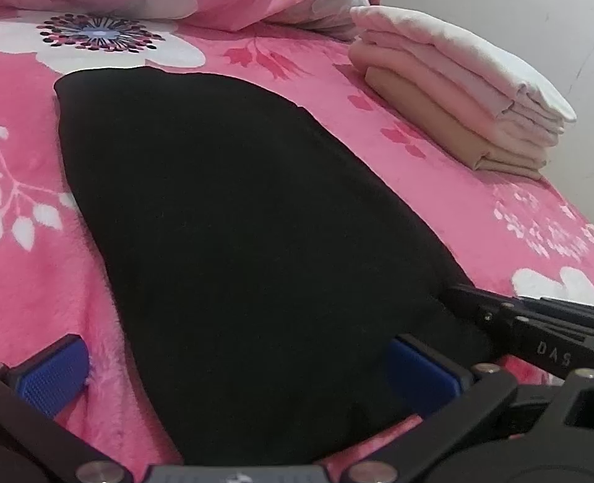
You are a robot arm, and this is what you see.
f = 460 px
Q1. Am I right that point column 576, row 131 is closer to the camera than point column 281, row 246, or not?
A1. No

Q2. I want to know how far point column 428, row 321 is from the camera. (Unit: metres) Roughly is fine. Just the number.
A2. 0.24

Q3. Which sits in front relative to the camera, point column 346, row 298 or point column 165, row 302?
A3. point column 165, row 302

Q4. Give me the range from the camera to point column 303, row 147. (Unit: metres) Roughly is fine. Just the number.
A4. 0.33

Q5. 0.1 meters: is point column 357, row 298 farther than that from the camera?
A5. Yes

